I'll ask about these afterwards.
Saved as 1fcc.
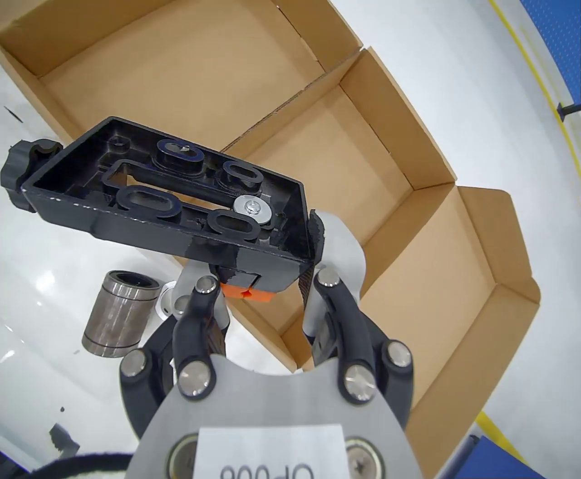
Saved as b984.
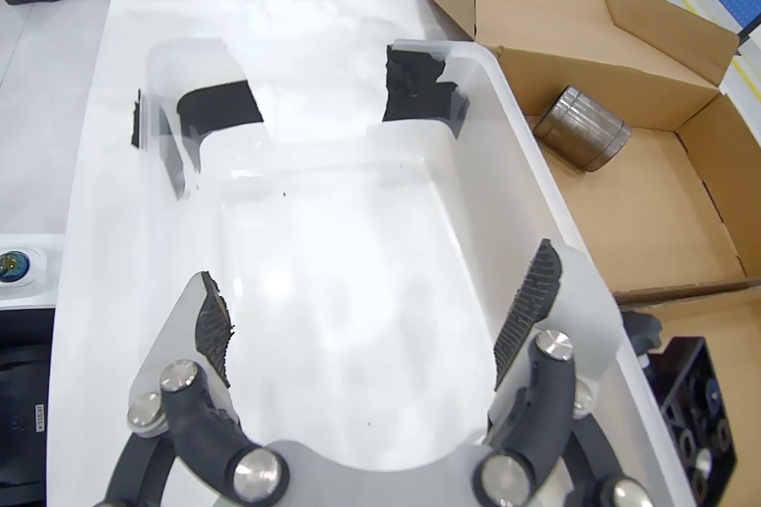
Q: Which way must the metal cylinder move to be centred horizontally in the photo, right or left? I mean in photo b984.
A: Left.
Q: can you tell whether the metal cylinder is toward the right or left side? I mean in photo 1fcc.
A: Left.
